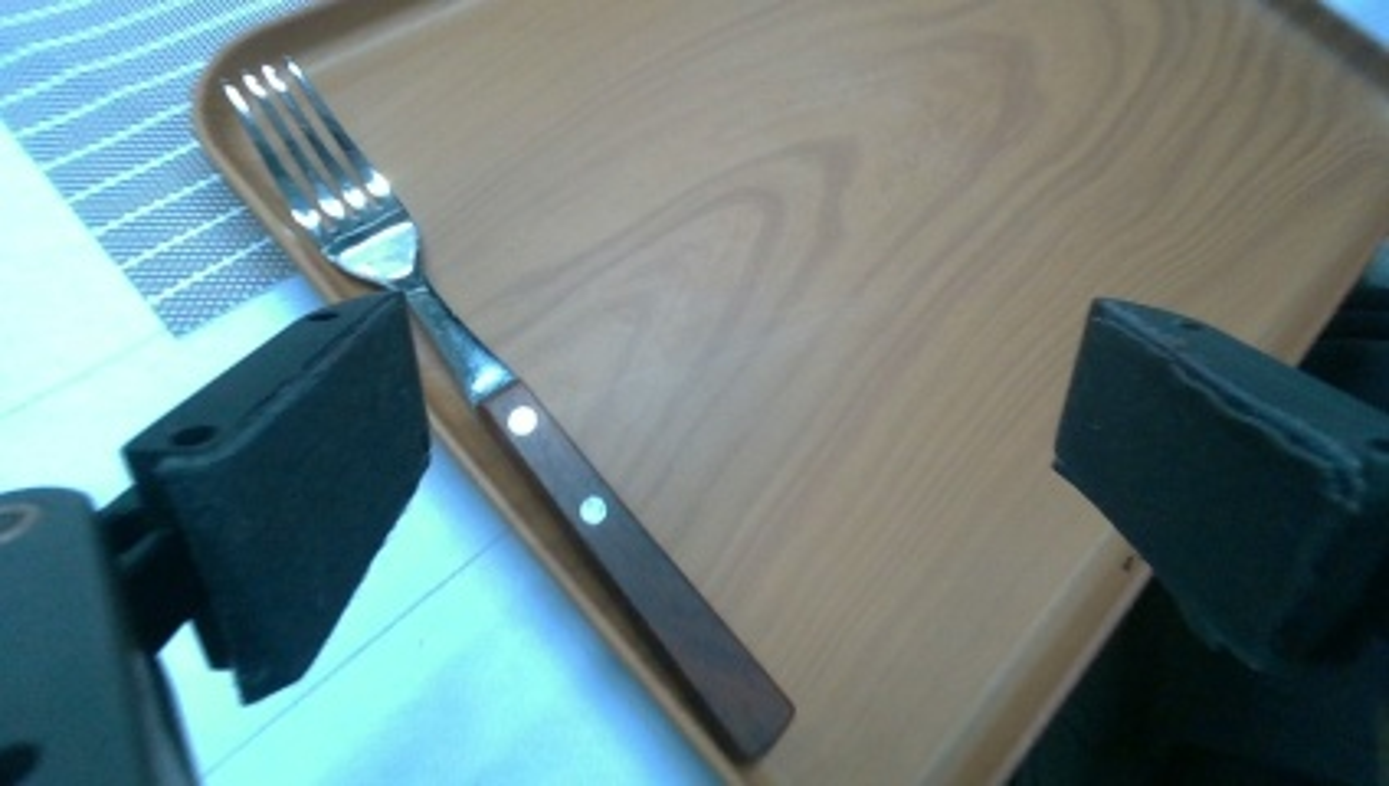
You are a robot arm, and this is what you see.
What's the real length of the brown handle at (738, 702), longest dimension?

9.8 centimeters

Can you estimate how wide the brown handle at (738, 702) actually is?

1.3 centimeters

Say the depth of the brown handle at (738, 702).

14.8 centimeters

